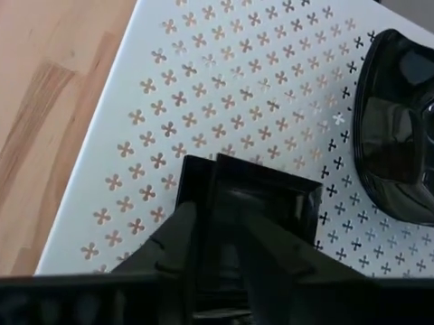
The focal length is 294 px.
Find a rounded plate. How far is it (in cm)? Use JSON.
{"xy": [417, 136], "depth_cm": 13.9}
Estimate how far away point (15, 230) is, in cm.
25.9
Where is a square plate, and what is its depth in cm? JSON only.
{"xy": [272, 197], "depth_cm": 12.8}
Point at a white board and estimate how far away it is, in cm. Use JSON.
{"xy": [217, 81], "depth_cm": 14.7}
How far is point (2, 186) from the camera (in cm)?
25.8
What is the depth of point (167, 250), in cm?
6.9
